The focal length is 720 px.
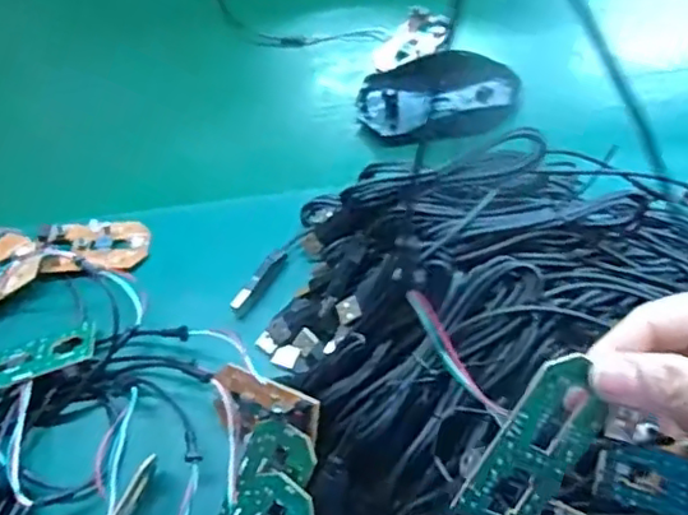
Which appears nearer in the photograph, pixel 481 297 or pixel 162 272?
pixel 481 297

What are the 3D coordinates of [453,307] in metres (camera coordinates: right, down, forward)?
(0.051, 0.023, 0.331)

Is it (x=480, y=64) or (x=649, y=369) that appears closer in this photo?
(x=649, y=369)

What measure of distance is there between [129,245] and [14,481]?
0.497ft

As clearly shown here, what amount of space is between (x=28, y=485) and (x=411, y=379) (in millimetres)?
206

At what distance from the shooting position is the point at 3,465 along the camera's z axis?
0.367m

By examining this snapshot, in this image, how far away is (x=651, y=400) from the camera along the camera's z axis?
0.767ft

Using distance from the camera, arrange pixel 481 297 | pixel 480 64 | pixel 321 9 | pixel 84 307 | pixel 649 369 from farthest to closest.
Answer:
pixel 321 9 > pixel 480 64 > pixel 84 307 > pixel 481 297 > pixel 649 369

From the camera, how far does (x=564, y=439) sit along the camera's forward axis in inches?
10.02

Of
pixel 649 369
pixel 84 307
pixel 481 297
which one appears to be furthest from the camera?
pixel 84 307

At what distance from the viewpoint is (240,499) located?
0.350 m

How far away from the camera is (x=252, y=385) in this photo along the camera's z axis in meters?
0.365

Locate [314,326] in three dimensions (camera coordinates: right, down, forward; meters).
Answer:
(-0.016, 0.039, 0.403)

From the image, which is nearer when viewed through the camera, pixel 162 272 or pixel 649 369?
pixel 649 369

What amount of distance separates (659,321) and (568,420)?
4.8 centimetres

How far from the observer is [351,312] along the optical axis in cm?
36.2

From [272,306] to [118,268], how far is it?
9.9cm

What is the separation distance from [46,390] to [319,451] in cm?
16.1

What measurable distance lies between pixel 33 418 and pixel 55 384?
21mm

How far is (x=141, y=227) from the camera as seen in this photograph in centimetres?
46.4

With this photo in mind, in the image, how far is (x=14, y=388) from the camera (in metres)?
0.395

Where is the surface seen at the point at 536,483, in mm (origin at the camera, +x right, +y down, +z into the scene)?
(69, 81, 256)

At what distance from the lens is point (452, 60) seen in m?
0.523
